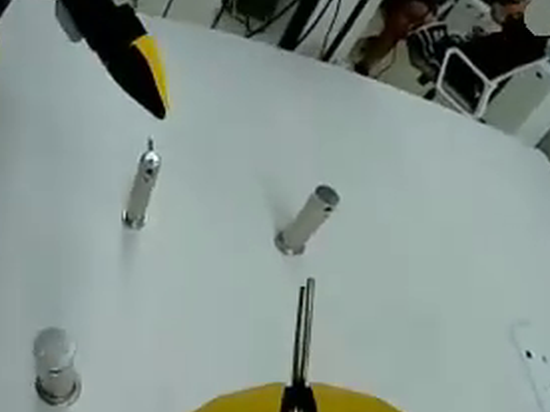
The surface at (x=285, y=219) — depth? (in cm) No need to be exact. Approximately 36 centimeters.
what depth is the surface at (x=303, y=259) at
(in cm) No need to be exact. Approximately 34 centimeters.
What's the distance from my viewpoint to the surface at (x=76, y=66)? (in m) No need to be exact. Approximately 0.37 meters.
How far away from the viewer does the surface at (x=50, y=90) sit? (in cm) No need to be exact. Approximately 34 centimeters.
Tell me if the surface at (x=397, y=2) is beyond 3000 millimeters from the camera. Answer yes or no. No.
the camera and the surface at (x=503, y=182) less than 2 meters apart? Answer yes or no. Yes.
